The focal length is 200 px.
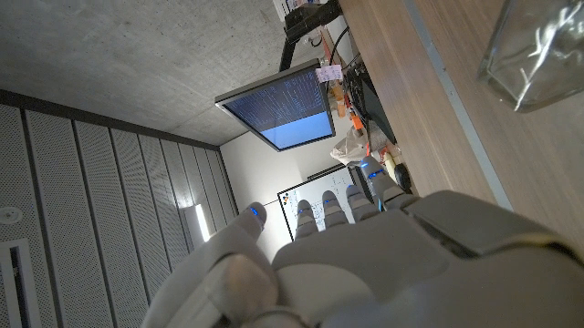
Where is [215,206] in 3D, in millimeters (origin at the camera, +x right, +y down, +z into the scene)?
(-842, 325, 2206)

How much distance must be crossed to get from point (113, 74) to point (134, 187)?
2.231 feet

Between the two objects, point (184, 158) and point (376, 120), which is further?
point (184, 158)

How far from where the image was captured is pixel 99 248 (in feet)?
3.678

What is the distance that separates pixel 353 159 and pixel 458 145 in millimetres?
1109

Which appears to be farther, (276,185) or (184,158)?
(276,185)

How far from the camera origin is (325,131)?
1.081 meters

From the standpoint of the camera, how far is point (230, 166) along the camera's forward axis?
2.652 metres

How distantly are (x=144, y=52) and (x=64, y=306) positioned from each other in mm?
1214

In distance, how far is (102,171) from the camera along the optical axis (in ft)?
4.215

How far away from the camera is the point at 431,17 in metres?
0.212

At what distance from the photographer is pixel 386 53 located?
35.5 centimetres

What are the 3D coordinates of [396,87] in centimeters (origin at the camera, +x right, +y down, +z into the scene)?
(18.6, -14.4, 36.5)

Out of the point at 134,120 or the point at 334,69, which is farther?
the point at 134,120

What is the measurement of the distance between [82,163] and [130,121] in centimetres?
51.7

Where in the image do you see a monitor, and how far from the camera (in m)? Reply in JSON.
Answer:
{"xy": [278, 108], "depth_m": 0.797}

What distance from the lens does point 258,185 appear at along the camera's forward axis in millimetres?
2562

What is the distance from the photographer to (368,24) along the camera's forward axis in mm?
386
